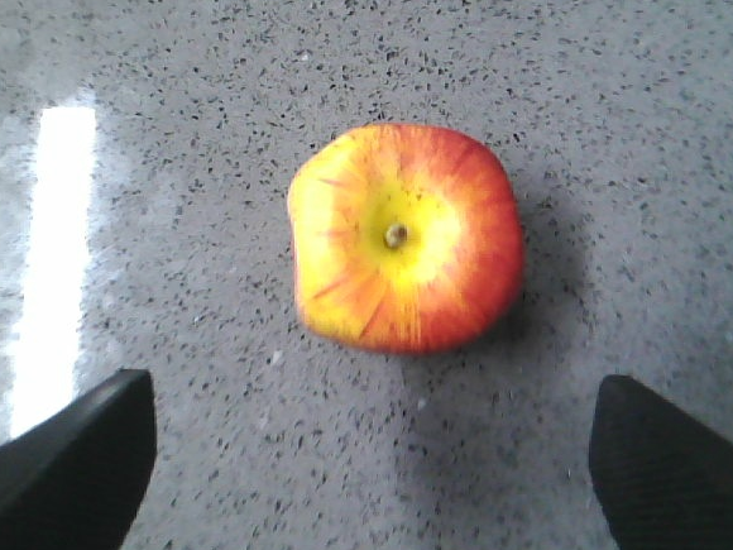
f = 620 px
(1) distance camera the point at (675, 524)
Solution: approx. 0.083 m
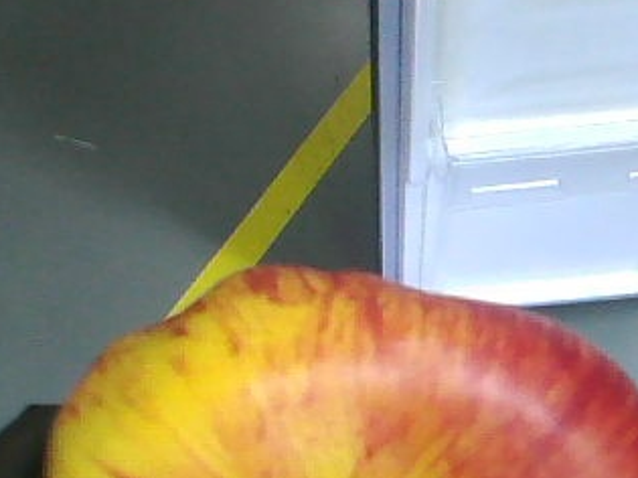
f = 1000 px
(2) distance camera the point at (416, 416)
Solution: approx. 0.096 m
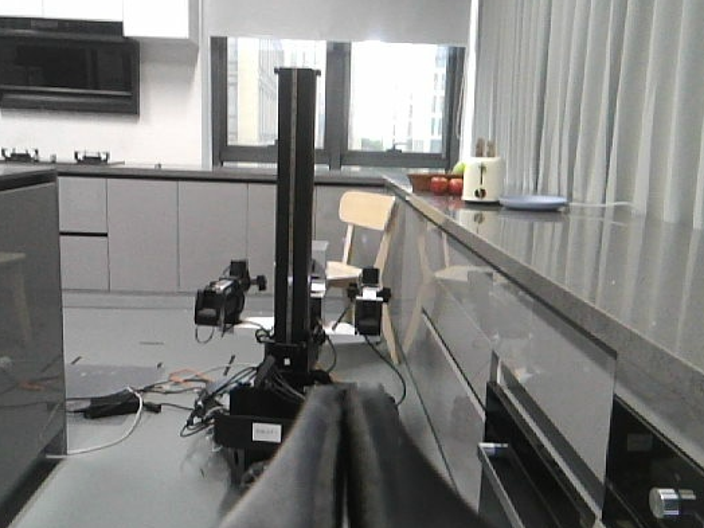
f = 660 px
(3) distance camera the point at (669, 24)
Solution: approx. 2.021 m
